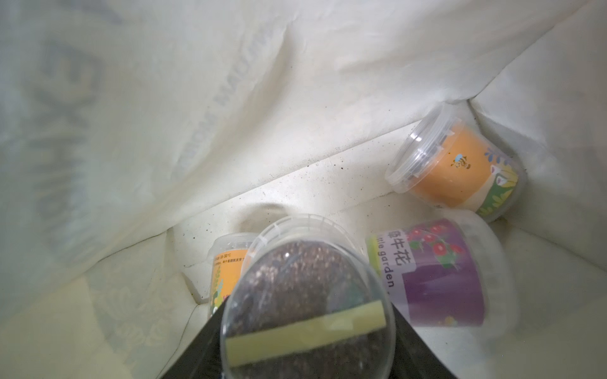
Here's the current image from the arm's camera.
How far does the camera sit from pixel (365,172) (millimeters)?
200 mm
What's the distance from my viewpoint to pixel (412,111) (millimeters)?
162 mm
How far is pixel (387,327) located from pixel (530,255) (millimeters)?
164 mm
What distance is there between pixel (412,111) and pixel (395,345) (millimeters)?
145 mm
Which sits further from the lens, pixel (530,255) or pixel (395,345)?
Pixel (530,255)
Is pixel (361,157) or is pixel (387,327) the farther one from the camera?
Pixel (361,157)
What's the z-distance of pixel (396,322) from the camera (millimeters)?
81 mm
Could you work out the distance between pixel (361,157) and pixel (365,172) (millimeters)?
16 mm
